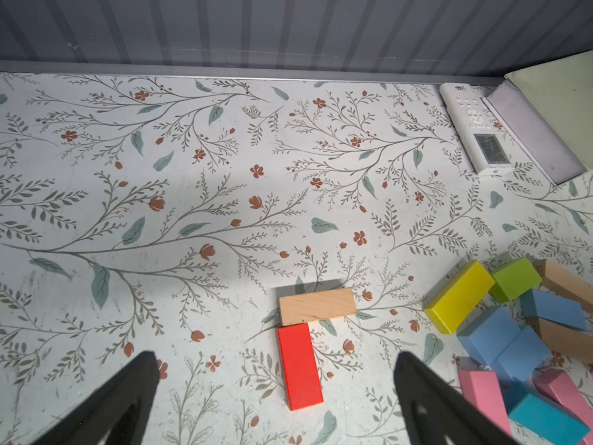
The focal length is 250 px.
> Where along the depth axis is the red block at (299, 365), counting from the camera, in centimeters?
21.8
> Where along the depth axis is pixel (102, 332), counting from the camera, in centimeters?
20.2
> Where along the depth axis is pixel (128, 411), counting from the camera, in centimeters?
7.4
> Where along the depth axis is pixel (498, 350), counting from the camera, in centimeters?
27.3
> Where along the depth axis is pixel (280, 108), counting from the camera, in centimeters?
34.3
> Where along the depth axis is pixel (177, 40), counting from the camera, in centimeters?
33.1
